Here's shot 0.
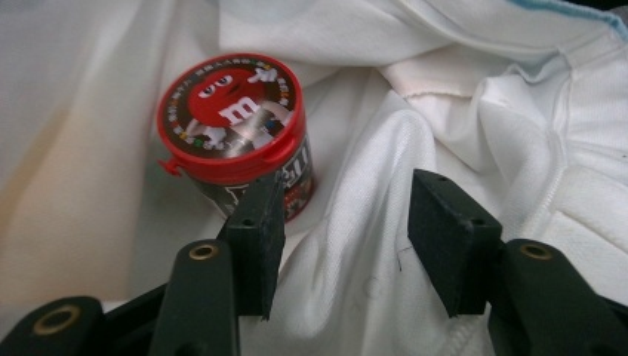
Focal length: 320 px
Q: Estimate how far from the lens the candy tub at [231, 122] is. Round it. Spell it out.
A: thirteen centimetres
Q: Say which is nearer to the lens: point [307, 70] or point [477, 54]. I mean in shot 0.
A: point [477, 54]
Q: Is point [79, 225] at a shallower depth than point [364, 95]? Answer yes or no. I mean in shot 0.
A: yes
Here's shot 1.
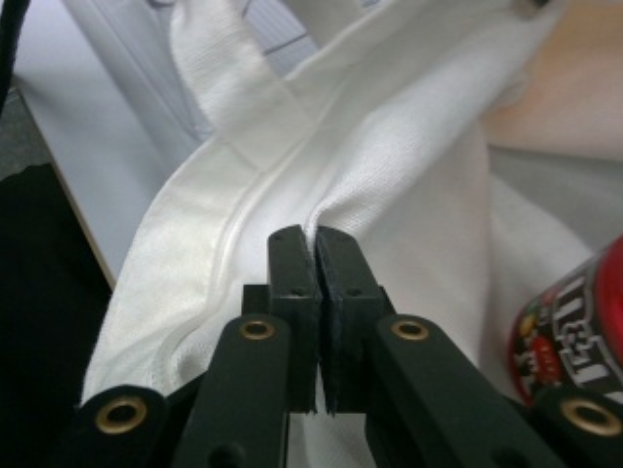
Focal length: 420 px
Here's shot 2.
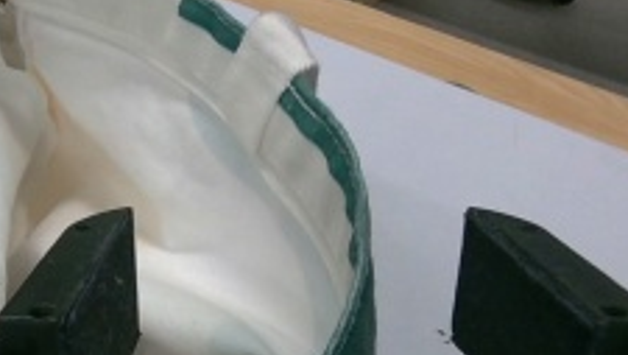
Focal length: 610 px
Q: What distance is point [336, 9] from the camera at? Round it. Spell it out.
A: fifty-four centimetres
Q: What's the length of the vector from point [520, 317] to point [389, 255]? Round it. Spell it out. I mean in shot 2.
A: twenty-four centimetres
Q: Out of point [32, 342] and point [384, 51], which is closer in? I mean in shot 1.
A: point [384, 51]
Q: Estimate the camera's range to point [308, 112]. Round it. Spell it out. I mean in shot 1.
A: fifteen centimetres
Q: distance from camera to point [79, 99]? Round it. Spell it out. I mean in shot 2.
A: twenty-three centimetres
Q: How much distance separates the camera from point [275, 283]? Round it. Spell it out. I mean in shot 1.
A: eight centimetres
